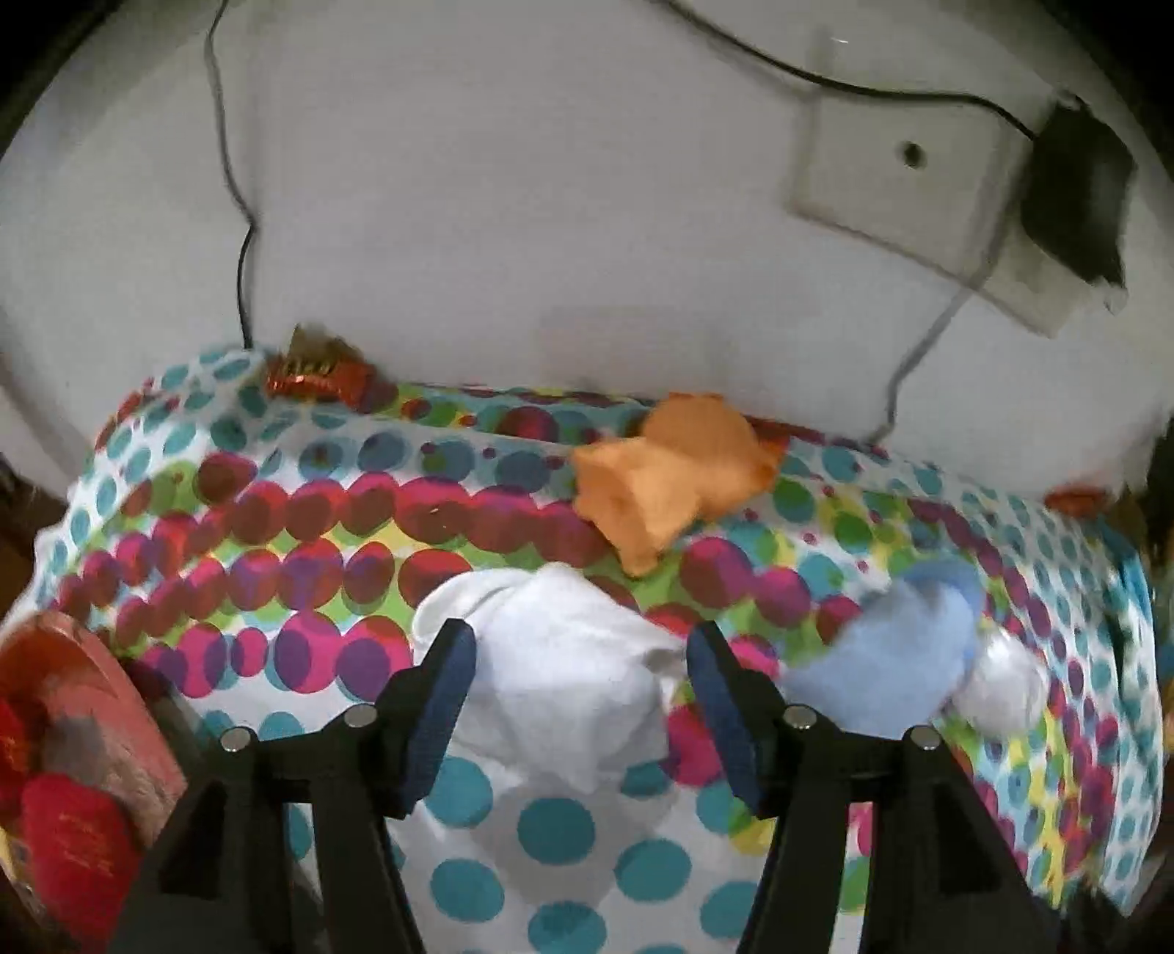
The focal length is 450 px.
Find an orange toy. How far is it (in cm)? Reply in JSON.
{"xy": [668, 470], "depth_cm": 14.6}
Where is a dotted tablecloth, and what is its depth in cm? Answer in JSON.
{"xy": [293, 514], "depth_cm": 17.6}
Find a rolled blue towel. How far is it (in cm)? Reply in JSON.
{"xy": [894, 638], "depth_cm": 11.1}
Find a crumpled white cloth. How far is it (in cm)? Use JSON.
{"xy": [565, 674], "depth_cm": 11.1}
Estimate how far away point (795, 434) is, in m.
0.218
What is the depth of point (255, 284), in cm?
18.5
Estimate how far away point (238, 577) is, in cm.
15.6
